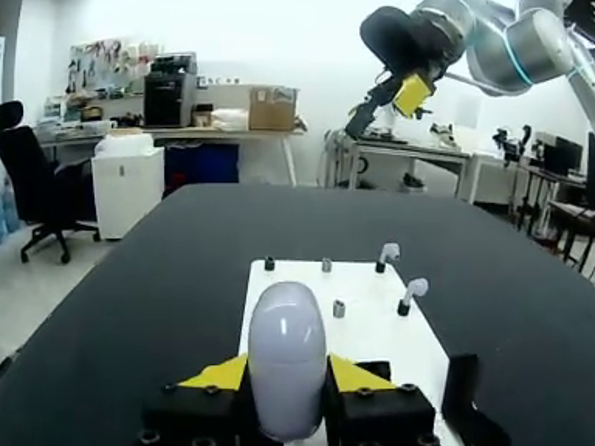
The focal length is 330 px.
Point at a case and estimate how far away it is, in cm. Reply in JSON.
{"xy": [287, 356], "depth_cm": 8.8}
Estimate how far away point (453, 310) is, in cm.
29.6
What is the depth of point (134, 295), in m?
0.293
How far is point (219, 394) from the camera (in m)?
0.082
